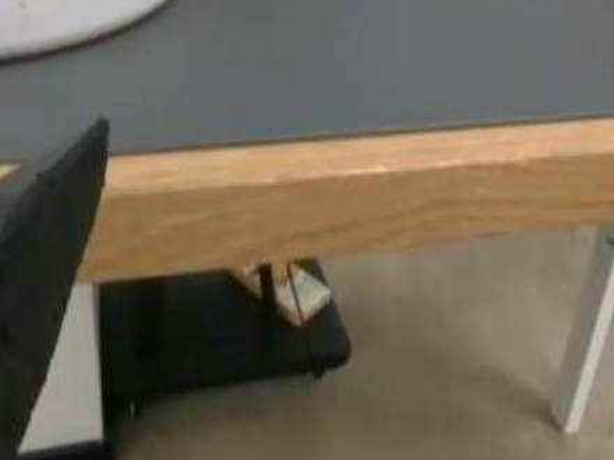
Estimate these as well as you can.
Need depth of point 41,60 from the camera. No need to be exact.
~25 cm.
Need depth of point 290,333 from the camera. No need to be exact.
~130 cm.
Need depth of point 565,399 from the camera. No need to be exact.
~127 cm.
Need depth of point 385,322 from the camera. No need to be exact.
~143 cm.
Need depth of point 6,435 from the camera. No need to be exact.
~10 cm.
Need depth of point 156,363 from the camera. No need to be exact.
~122 cm.
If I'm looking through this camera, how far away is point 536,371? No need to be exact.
~137 cm.
